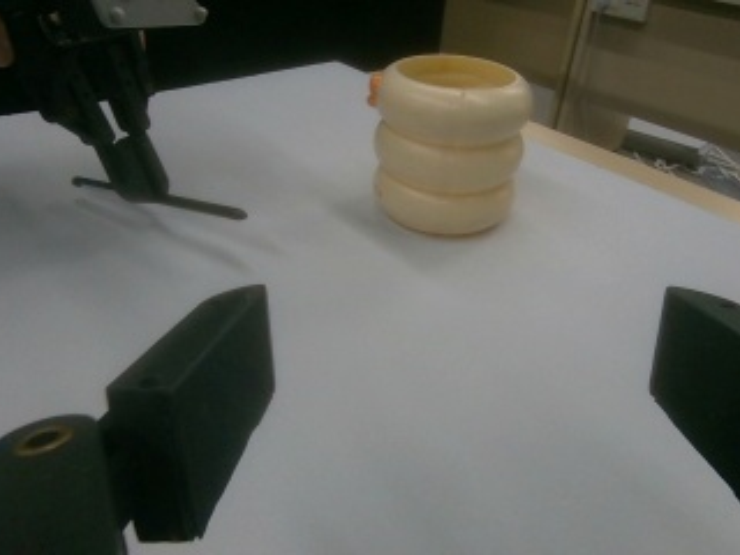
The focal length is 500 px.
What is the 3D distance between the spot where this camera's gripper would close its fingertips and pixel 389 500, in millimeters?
118

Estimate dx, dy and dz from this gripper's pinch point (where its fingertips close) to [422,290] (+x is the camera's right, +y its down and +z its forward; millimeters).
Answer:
(13, 1, 188)

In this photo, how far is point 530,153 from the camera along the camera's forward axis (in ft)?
1.522

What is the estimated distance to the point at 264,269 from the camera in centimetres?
31.3

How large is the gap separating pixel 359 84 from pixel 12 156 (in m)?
0.350

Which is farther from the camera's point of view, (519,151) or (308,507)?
(519,151)

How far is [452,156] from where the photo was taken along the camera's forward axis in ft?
1.002

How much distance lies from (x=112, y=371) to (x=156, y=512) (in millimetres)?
202

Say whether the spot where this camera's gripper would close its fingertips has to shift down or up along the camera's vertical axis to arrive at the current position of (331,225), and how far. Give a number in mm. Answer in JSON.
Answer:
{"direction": "up", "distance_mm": 43}

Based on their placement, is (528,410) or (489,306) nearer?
(528,410)

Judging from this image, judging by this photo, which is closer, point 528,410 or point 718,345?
point 718,345

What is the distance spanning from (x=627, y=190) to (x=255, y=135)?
334 mm

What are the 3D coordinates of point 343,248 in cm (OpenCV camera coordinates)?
(-1.7, -1.9, 33.3)

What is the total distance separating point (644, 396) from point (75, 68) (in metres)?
0.348

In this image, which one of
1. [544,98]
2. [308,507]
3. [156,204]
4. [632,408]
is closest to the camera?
[308,507]

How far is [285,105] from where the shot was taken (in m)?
0.538

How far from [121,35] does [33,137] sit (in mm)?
203

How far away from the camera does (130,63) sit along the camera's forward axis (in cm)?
31.7

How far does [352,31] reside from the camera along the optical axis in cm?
109.4

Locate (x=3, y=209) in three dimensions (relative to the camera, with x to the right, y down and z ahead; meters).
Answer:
(-0.245, -0.046, 0.360)

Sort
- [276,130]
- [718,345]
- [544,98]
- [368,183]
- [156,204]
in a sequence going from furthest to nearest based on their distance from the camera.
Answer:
[544,98]
[276,130]
[368,183]
[156,204]
[718,345]

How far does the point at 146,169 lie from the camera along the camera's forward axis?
331 millimetres

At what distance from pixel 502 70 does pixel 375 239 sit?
0.144m

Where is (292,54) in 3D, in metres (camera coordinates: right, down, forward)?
(-0.151, -0.443, 1.012)

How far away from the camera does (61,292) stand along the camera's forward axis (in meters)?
0.294

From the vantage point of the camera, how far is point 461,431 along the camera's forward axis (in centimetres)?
22.1

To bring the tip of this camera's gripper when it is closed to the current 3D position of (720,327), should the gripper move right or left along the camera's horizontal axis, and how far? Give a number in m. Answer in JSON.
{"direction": "right", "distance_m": 0.038}
